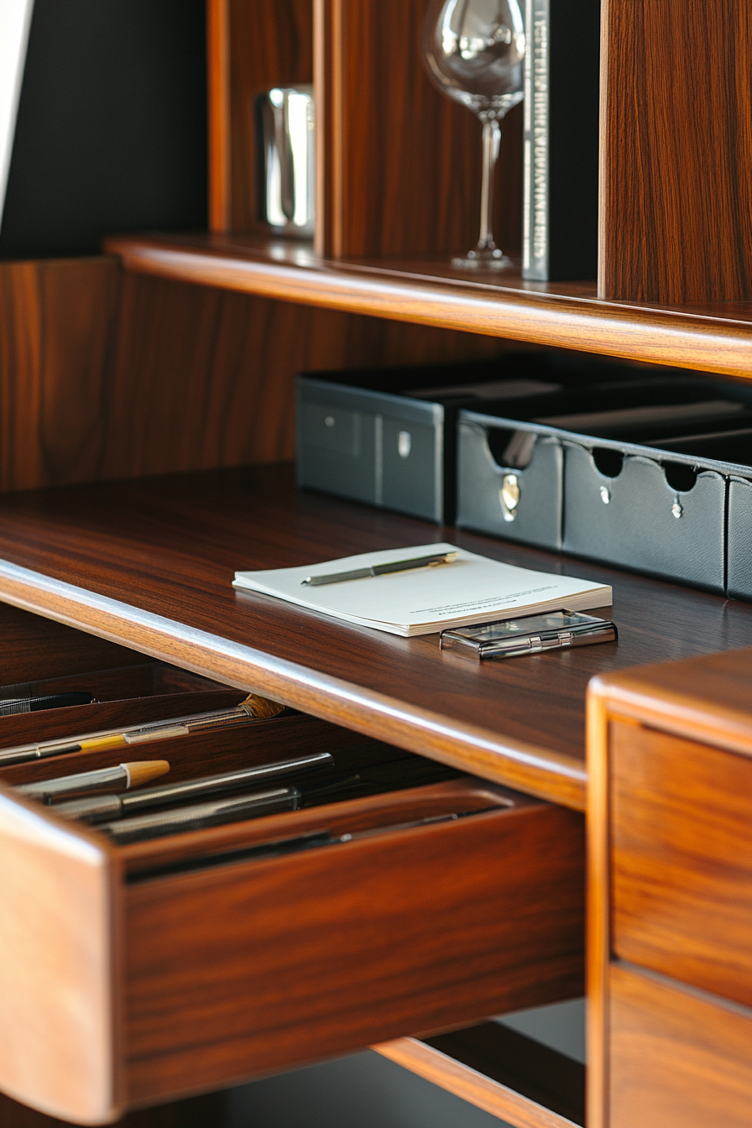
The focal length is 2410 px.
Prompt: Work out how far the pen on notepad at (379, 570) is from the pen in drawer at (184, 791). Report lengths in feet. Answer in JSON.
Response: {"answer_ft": 0.8}

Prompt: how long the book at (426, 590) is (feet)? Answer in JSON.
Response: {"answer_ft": 0.7}

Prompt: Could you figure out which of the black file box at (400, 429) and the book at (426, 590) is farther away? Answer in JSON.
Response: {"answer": "black file box"}

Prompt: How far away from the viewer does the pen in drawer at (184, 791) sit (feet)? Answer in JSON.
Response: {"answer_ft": 3.9}

